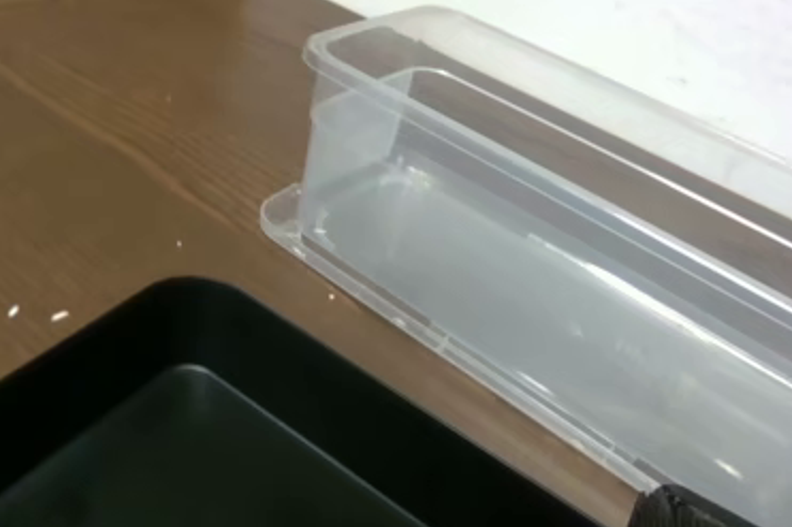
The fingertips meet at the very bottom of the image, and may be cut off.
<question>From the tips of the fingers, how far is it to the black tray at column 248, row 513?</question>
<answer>approx 15.3 centimetres</answer>
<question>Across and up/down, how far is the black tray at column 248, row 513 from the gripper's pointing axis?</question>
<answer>2.1 centimetres to the left / 10.6 centimetres down</answer>
